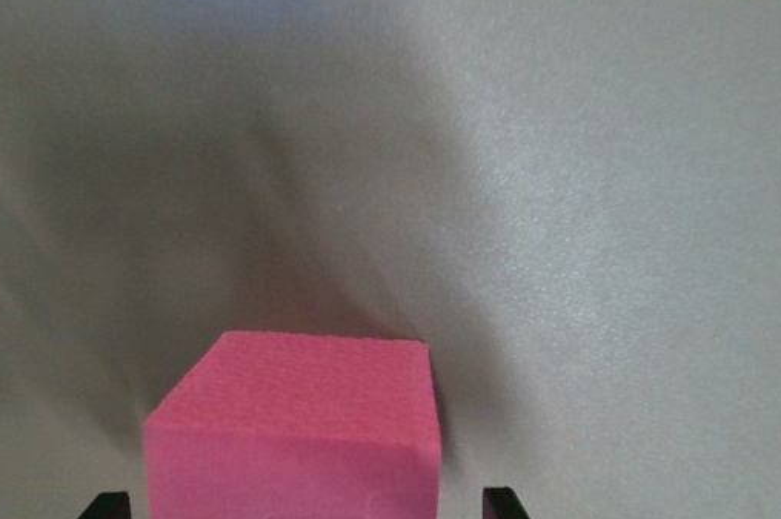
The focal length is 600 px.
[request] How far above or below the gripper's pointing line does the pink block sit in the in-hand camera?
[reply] 3.7 centimetres up
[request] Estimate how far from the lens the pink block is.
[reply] 10.5 centimetres
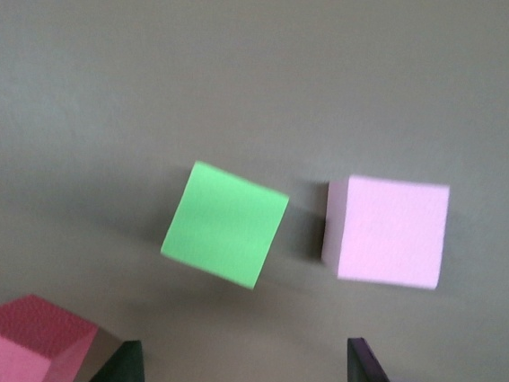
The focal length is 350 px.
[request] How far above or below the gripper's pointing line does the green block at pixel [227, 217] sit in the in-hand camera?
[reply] 5.6 centimetres up
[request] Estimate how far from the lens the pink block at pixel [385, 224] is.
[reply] 19.3 centimetres
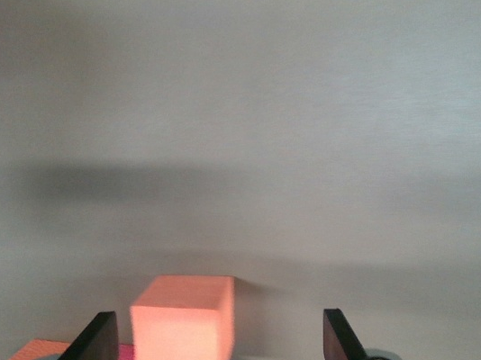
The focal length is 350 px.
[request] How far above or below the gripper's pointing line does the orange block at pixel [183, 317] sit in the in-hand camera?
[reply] 3.0 centimetres down
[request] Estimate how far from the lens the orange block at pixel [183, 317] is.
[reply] 22.4 centimetres
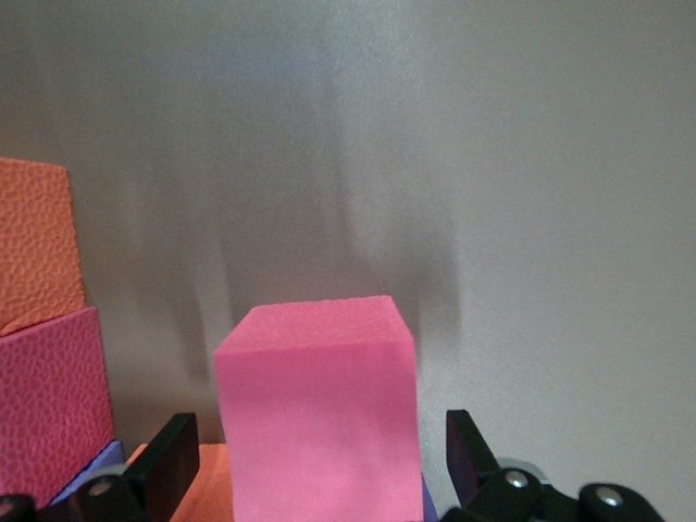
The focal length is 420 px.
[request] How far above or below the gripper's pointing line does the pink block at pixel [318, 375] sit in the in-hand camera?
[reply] 3.4 centimetres up
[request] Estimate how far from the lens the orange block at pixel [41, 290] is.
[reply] 15.6 centimetres
